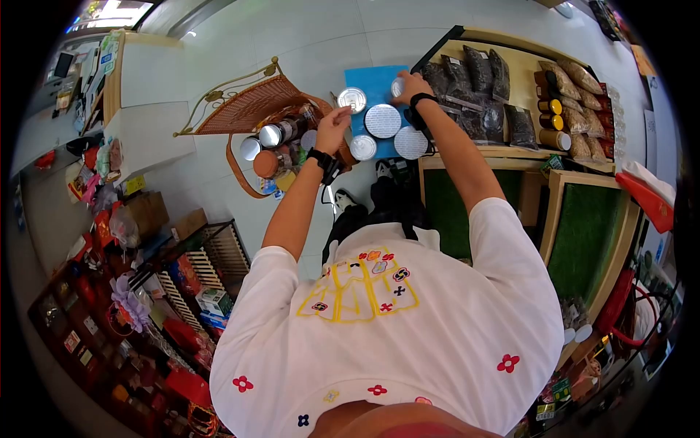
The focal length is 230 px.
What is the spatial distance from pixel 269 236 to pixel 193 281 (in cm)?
161.3

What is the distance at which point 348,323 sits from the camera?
0.828 ft

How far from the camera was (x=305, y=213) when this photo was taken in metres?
0.466

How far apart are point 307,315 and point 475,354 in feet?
0.649

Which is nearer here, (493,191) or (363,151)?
(493,191)

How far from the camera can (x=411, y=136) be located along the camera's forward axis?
22.71 inches

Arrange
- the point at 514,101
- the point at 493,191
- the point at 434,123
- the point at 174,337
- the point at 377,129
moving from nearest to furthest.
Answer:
the point at 493,191 < the point at 434,123 < the point at 377,129 < the point at 514,101 < the point at 174,337

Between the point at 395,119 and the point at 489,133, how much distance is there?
49.6cm

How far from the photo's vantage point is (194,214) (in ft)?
5.449

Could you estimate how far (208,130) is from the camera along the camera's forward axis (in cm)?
67.5

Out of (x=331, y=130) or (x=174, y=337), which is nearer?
(x=331, y=130)

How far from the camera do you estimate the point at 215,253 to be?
193.2 centimetres

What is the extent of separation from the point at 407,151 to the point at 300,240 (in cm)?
38.8

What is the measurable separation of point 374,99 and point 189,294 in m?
1.899

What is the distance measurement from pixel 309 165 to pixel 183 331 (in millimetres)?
2066

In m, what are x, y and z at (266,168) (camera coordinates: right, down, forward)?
(-0.289, -0.215, 0.724)

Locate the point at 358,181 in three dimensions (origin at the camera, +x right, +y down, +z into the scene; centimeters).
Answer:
(5.8, -33.1, 152.6)

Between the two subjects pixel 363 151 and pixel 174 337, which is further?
pixel 174 337

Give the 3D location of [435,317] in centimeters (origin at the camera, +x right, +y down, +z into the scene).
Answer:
(9.3, 9.5, 21.8)

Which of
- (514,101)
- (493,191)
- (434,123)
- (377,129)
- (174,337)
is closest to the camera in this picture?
(493,191)

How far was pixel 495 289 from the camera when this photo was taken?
21.0 cm

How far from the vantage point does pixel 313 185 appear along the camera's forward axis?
48.2 centimetres

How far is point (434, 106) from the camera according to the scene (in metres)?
0.431
